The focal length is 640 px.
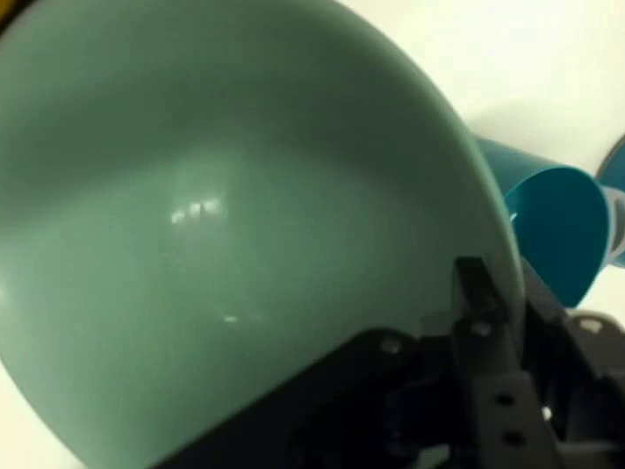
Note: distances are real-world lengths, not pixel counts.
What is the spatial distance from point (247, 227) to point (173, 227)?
0.025 m

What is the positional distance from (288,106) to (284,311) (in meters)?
0.075

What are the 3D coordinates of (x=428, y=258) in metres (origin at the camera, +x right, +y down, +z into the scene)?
(0.034, 0.007, 0.185)

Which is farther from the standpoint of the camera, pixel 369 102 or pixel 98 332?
pixel 98 332

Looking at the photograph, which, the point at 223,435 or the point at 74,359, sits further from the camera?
the point at 74,359

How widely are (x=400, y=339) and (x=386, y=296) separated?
8.0 cm

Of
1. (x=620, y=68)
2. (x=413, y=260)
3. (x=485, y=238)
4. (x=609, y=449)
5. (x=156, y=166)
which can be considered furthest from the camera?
(x=620, y=68)

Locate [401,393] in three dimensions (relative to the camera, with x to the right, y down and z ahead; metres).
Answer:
(0.016, 0.029, 0.118)

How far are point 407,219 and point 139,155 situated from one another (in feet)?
0.280

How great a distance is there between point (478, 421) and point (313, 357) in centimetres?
13.4

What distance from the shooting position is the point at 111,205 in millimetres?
211

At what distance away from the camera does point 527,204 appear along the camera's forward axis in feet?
1.374

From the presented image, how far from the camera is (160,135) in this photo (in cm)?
20.1

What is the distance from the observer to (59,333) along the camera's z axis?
0.678 feet

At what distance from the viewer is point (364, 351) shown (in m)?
0.118

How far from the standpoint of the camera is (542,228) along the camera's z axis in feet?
1.360

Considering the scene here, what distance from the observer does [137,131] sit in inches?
7.75

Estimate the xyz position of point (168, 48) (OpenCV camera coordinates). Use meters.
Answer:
(-0.036, -0.047, 0.167)

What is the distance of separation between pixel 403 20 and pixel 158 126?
210mm

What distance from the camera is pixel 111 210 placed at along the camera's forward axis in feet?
0.695

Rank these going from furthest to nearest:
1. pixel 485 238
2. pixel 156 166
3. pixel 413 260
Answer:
pixel 156 166
pixel 413 260
pixel 485 238

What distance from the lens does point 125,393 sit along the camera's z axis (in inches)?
8.39
